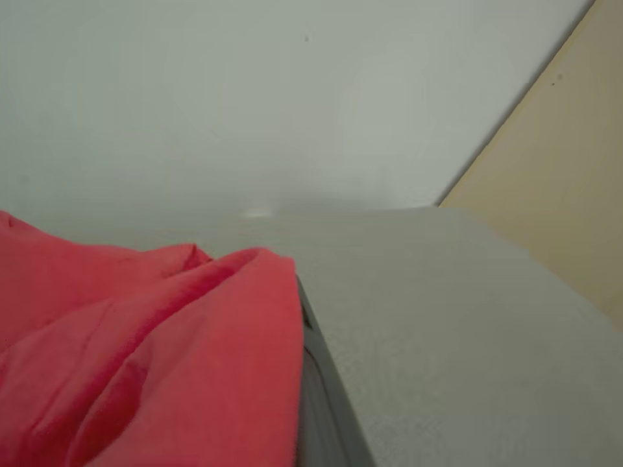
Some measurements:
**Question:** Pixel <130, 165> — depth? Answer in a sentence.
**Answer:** Pixel <130, 165> sits 18.6 in from the camera.

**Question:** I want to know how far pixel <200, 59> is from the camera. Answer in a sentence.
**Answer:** The camera sees pixel <200, 59> at a depth of 17.2 in.

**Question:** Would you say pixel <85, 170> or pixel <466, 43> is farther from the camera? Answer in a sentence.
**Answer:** Of pixel <85, 170> and pixel <466, 43>, the one farther from the camera is pixel <466, 43>.

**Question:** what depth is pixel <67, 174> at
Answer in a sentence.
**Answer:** Pixel <67, 174> is at a depth of 16.9 in.

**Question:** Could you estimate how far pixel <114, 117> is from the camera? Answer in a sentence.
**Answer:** Along the camera's viewing axis, pixel <114, 117> is 16.5 in out.

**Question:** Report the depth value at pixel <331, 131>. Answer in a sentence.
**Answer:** As far as I can tell, pixel <331, 131> is 25.2 in from the camera.

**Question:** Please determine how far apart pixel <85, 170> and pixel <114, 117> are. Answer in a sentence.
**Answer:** The distance separating pixel <85, 170> and pixel <114, 117> is roughly 3.7 in.

